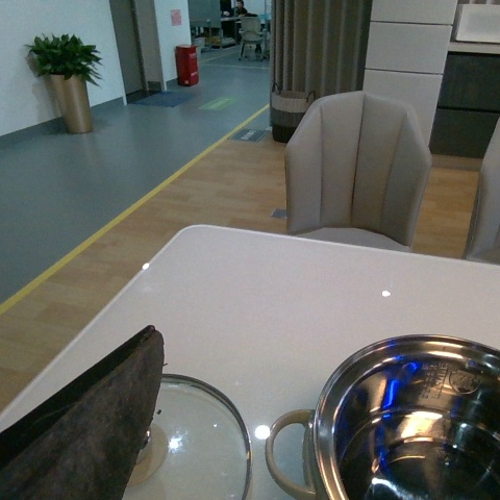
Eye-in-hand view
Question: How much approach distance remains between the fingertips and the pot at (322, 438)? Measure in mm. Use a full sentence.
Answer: The forward distance from the fingertips along the approach axis to the pot at (322, 438) is 127 millimetres.

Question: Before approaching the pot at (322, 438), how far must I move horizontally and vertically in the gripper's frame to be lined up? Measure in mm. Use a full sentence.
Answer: To center the pot at (322, 438) on the tool axis, the gripper moves 13 millimetres right and 209 millimetres down.

